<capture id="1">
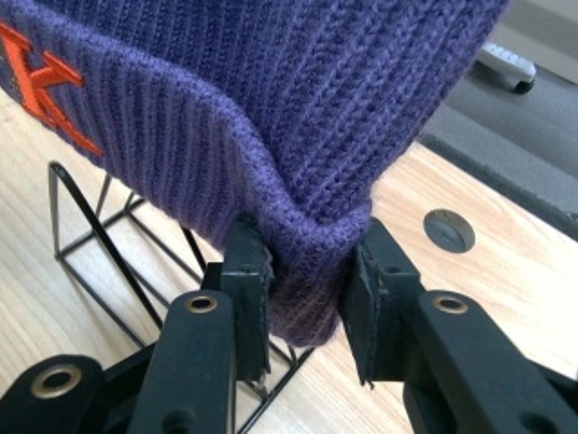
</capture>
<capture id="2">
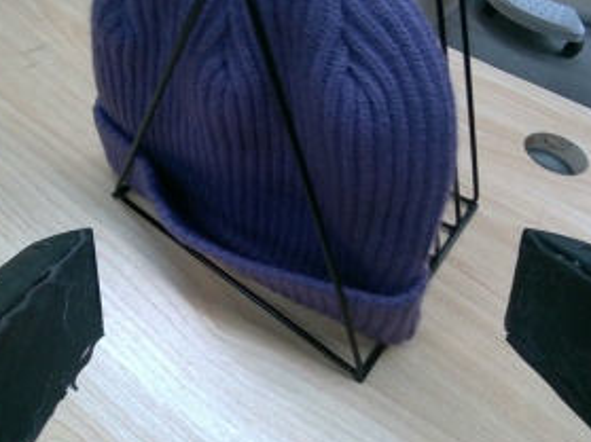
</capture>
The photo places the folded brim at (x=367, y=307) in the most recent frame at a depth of 0.212 metres.
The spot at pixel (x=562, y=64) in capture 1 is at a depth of 1.105 metres.
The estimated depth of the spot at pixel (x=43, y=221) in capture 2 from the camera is 0.277 metres.
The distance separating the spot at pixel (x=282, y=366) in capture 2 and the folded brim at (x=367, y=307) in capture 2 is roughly 0.061 metres.
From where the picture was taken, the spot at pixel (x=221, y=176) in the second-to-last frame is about 0.107 metres away.
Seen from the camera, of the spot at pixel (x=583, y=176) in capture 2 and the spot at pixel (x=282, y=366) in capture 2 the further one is the spot at pixel (x=583, y=176) in capture 2.
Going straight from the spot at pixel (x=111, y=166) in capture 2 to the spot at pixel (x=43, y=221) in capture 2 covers 0.054 metres.
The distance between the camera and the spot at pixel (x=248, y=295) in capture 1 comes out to 0.076 metres.
